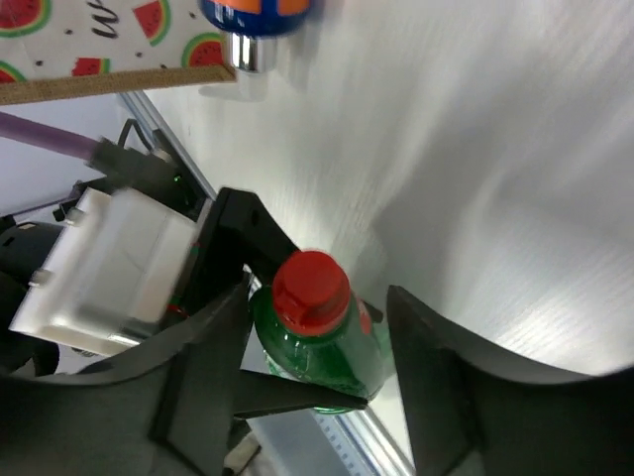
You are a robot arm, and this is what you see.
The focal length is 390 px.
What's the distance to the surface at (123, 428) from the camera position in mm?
About 74 mm from the camera.
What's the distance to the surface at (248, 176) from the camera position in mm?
About 355 mm from the camera.
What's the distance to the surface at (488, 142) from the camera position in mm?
About 155 mm from the camera.
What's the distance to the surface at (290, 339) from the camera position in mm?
About 159 mm from the camera.
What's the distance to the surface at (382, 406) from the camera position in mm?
About 311 mm from the camera.
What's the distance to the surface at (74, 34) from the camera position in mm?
About 248 mm from the camera.
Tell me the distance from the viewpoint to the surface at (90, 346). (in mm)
Around 103 mm.
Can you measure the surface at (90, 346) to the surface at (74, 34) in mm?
It's about 238 mm.
